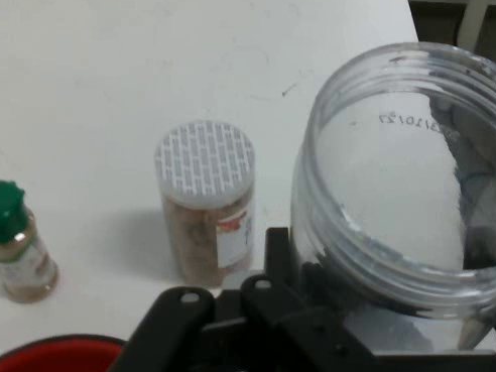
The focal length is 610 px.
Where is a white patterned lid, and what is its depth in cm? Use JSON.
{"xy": [207, 199], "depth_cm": 37.3}
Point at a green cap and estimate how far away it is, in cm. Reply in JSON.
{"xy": [5, 238], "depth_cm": 38.9}
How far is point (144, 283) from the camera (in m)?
0.46
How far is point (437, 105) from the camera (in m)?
0.18
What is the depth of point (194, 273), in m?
0.45
